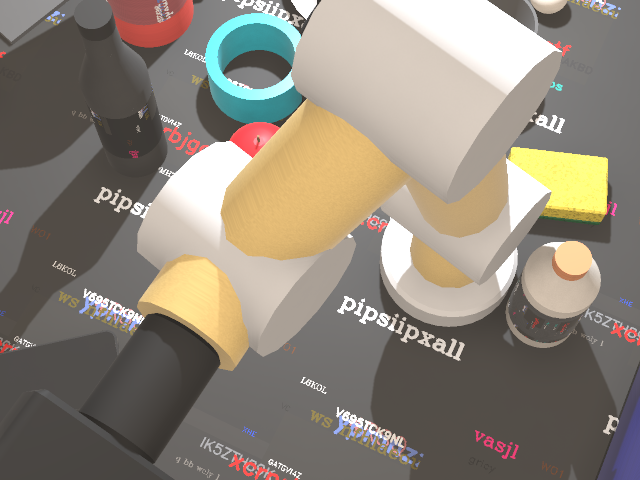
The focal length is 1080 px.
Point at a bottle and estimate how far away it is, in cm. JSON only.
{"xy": [553, 293], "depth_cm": 89.2}
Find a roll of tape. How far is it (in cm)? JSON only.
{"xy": [244, 41], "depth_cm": 109.3}
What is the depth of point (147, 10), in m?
1.05
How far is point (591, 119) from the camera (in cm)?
108.2
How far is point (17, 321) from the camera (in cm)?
99.6
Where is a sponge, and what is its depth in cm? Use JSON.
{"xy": [568, 183], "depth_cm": 102.3}
